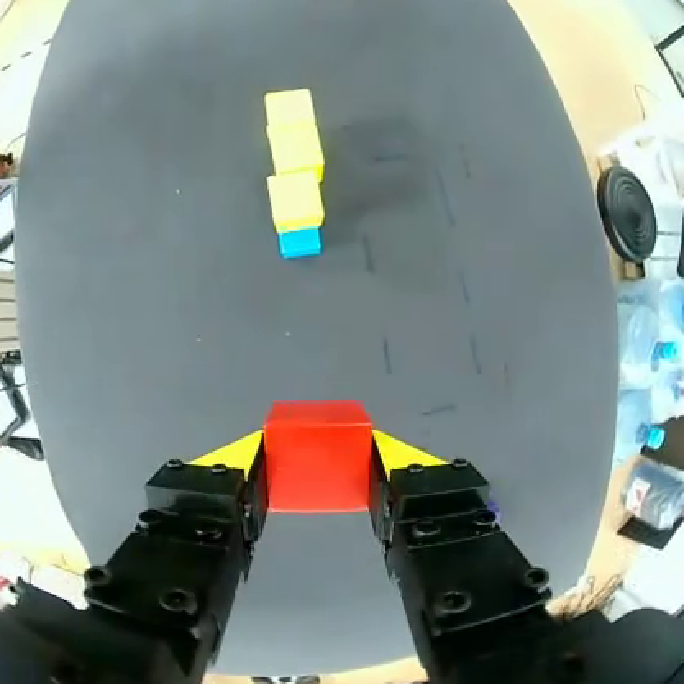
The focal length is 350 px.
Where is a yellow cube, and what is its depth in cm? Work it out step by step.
Location: (296, 199)
Edge pixels: (271, 205), (320, 197)
Apparent span = √((320 − 271)² + (205 − 197)²) = 50 px
Physical span ≈ 3.0 cm
Distance = focal length × physical span ÷ apparent span = 350 × 3.0 ÷ 50 = 21.0 cm
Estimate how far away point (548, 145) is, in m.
0.302
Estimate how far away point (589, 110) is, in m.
1.099
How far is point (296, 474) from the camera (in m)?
0.097
